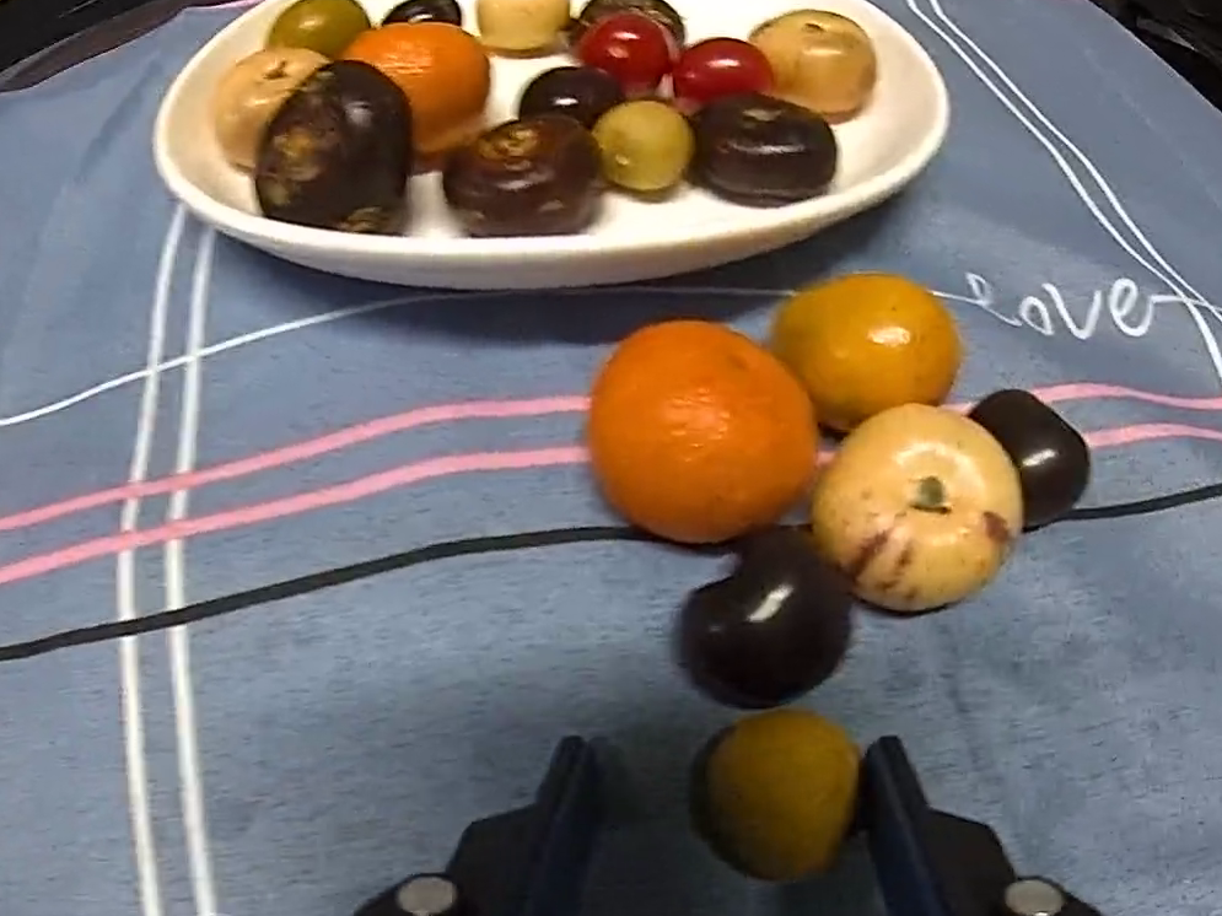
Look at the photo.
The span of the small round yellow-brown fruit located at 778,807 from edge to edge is 2.7 cm.
